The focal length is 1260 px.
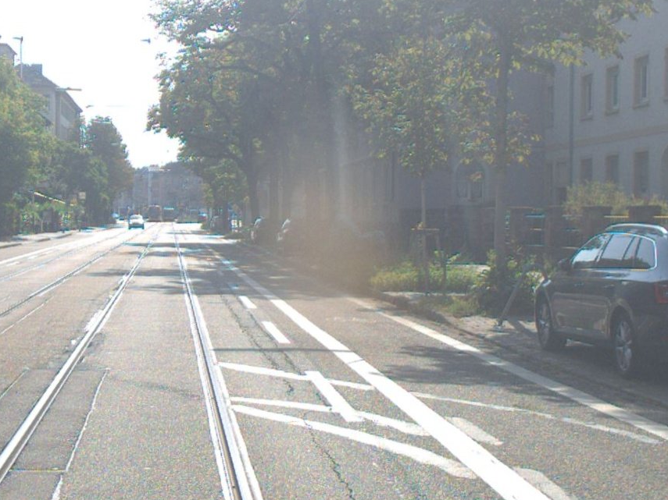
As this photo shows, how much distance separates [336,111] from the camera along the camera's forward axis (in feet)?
144

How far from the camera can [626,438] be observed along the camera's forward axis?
9.43 m

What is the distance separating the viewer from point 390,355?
14692 mm

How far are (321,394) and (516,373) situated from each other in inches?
124

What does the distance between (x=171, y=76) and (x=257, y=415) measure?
54.2m

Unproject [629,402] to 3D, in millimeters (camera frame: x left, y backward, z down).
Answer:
(-2573, -11528, 1268)

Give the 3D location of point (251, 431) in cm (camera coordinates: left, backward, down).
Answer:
(61, -921, 126)

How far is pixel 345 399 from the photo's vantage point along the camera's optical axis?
421 inches

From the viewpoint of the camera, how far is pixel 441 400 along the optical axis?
36.1 ft

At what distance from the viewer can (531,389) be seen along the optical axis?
12.1 meters

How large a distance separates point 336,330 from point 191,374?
5643 millimetres

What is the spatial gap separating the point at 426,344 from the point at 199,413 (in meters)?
6.80

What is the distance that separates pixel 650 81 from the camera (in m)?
42.0

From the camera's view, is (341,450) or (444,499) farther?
(341,450)

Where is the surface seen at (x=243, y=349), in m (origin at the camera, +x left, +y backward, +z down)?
(1.08, -14.97, 1.12)

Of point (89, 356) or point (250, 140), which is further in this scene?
point (250, 140)

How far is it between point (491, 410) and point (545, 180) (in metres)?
43.5

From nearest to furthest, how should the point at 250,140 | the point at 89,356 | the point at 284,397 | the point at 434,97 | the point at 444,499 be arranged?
the point at 444,499 → the point at 284,397 → the point at 89,356 → the point at 434,97 → the point at 250,140

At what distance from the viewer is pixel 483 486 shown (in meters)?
7.47

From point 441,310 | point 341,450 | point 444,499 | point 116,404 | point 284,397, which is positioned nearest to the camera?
point 444,499

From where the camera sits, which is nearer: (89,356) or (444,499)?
(444,499)

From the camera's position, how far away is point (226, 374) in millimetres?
12424

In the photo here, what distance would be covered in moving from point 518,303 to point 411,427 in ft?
37.5
